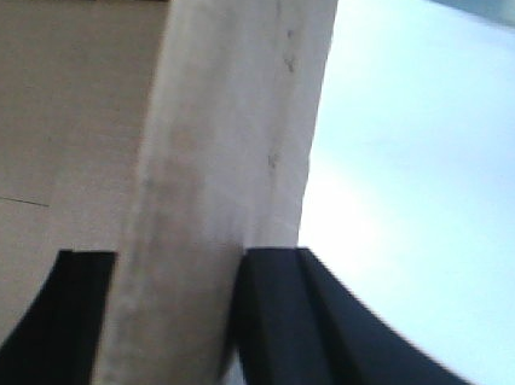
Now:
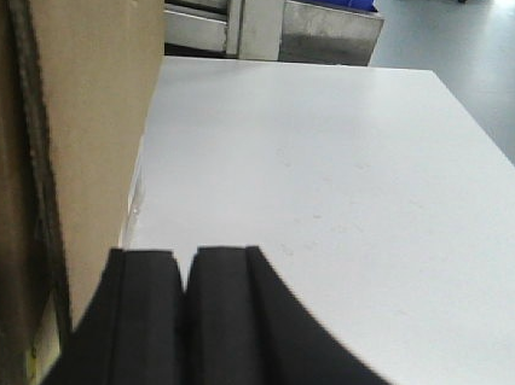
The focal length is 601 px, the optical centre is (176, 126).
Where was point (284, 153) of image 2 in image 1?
[489, 199]
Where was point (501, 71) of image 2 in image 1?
out of view
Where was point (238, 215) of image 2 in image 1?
[443, 260]
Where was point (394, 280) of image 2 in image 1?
out of view
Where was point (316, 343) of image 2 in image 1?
on the gripper
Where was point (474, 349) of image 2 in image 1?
out of view
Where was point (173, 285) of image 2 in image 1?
on the gripper
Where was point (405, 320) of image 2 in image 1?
out of view
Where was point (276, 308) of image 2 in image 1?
on the gripper
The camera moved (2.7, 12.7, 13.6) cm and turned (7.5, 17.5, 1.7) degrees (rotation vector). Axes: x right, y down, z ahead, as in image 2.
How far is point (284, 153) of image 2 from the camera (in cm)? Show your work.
In image 1: (489, 199)
Lens distortion: small
With the camera's turn undone = (489, 199) rotated by (-7.5, -17.5, -1.7) degrees = (289, 263)
Shift in y = 263 - 153 = 110 px
Pixels from centre = 263 - 126 = 137 px
Depth = (focal length · move down - pixels from centre · move ahead) / shift = (601 · 12.7 - 137 · 13.6) / 110 = (7632.7 - 1863.2) / 110 = 5769.5 / 110 = 52.5 cm
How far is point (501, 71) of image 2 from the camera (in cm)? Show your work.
In image 1: out of view, so can't triangulate
Depth ≈ 280.0 cm
